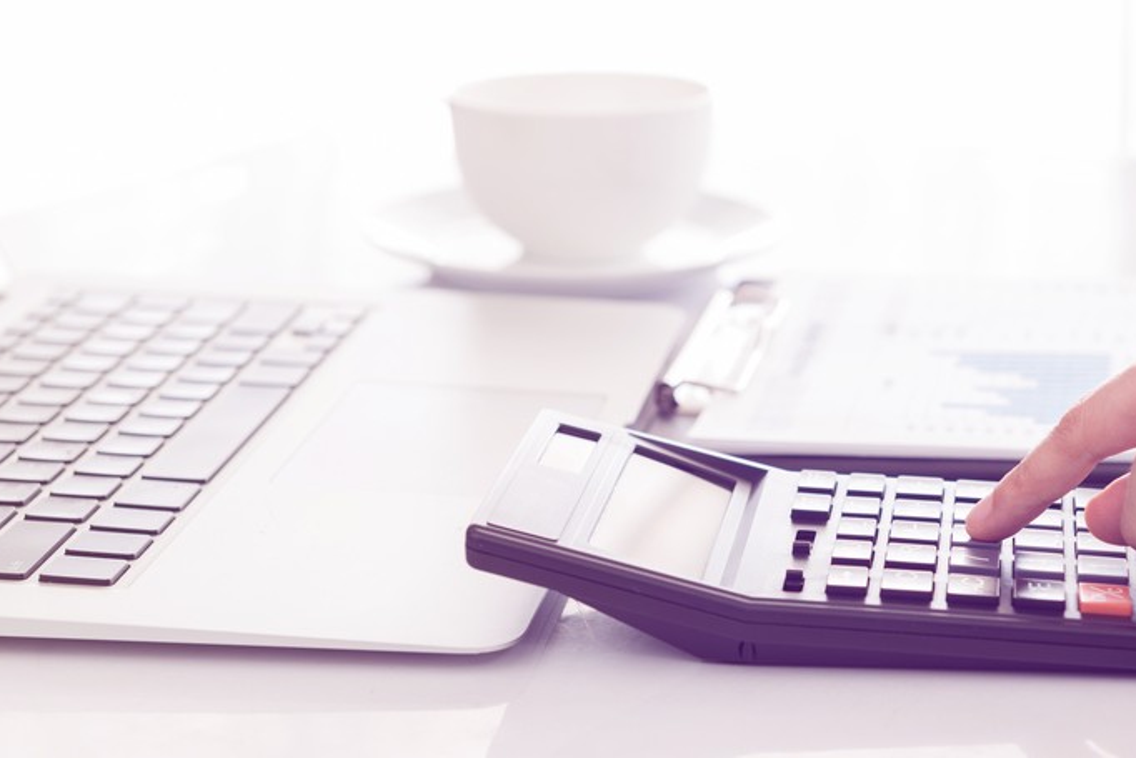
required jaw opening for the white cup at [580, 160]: 8.5 centimeters.
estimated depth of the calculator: 67.3 centimeters.
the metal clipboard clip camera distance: 82.5 centimeters.
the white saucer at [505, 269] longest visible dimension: 14.7 centimeters.
